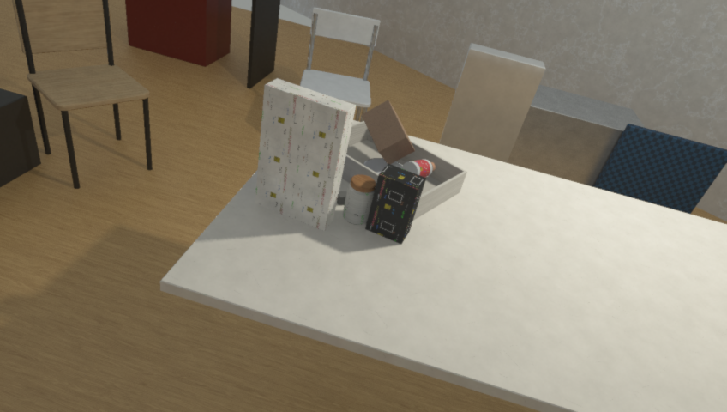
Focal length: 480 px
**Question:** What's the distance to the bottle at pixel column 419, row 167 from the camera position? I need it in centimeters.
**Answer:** 137.5 centimeters

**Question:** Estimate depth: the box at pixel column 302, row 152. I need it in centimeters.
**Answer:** 109.8 centimeters

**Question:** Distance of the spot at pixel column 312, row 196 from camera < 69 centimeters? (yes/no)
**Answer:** no

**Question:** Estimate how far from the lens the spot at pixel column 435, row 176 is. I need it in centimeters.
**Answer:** 149.8 centimeters

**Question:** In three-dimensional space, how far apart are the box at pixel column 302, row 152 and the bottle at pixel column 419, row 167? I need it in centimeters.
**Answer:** 40.8 centimeters

